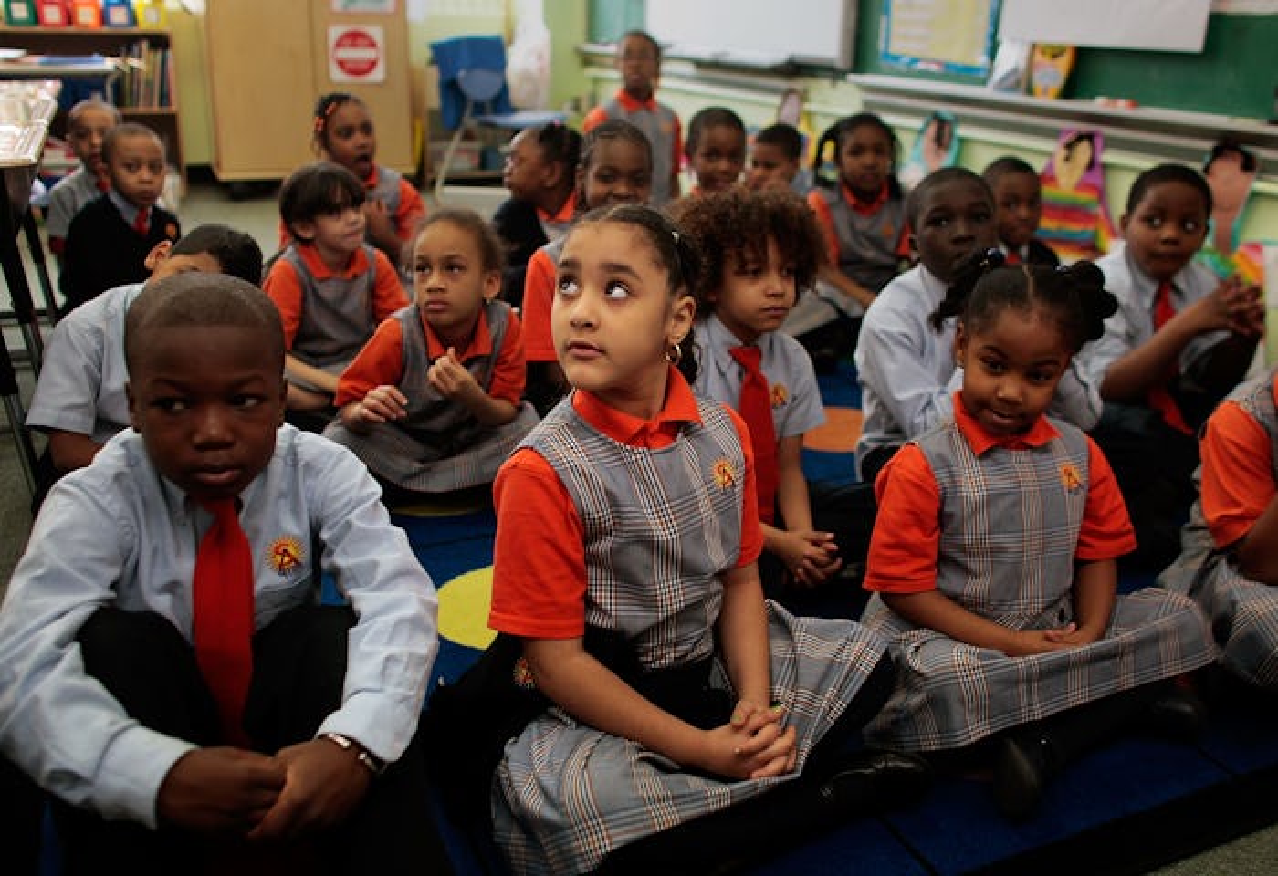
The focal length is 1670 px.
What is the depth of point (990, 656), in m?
2.06
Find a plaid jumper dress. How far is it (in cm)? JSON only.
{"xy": [1019, 592], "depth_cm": 216.2}
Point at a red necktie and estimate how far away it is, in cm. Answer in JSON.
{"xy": [225, 615], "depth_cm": 177.0}
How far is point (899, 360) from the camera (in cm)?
263.2
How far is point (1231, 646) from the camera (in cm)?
223.1
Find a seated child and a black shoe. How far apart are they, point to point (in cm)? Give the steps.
Seated child: pixel (1021, 559), depth ≈ 214.4 cm
Black shoe: pixel (879, 782), depth ≈ 198.9 cm
Difference in the image plane ≈ 32.6 cm
Depth difference = 214.4 − 198.9 = 15.5 cm
Distance = √(difference in the image plane² + depth difference²) = √(32.6² + 15.5²) = 36.1 cm
